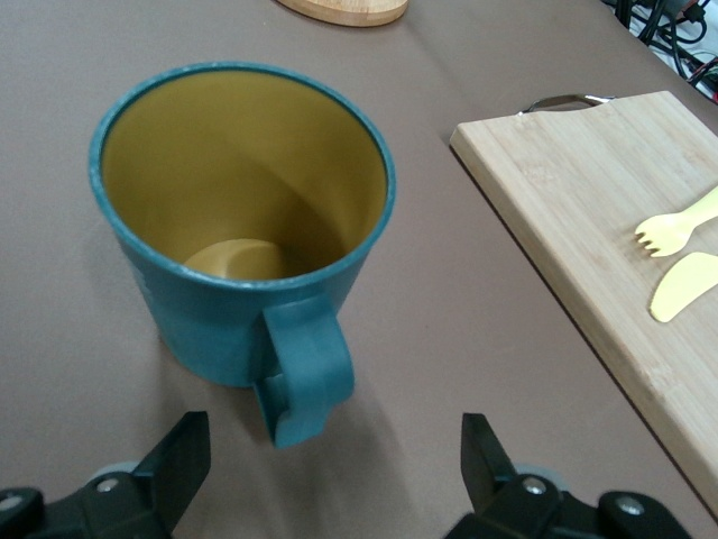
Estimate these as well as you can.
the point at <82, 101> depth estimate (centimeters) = 24.1
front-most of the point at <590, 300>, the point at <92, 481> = point at <92, 481>
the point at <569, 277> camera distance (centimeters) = 24.0
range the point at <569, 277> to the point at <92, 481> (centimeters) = 23.1
